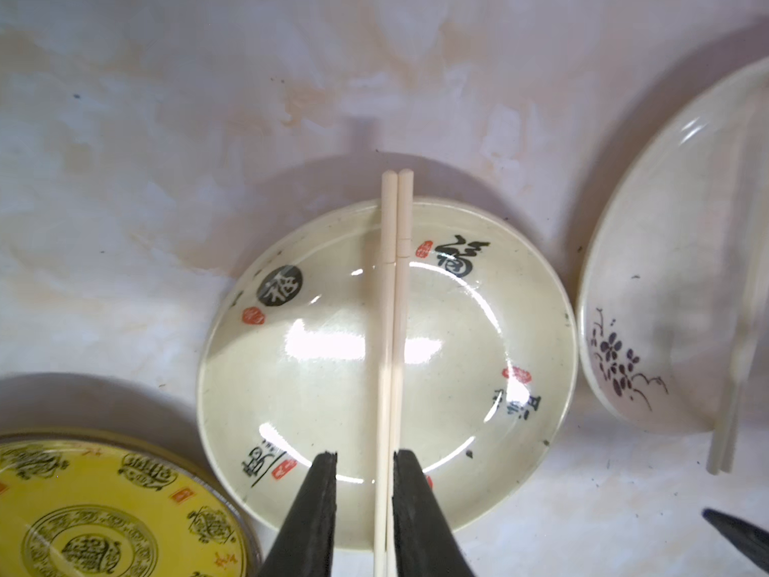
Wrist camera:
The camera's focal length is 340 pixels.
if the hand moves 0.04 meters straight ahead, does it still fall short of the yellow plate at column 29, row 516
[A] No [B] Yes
[A] No
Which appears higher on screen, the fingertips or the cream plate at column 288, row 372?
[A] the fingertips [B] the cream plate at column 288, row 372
[B] the cream plate at column 288, row 372
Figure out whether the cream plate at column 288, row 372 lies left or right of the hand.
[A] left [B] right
[A] left
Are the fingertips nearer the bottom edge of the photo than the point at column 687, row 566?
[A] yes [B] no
[B] no
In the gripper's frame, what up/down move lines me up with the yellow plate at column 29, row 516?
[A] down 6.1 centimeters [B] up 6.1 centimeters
[A] down 6.1 centimeters
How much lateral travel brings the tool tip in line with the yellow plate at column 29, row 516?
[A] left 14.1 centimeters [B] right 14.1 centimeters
[A] left 14.1 centimeters
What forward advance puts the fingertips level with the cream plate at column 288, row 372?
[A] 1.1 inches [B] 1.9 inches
[B] 1.9 inches
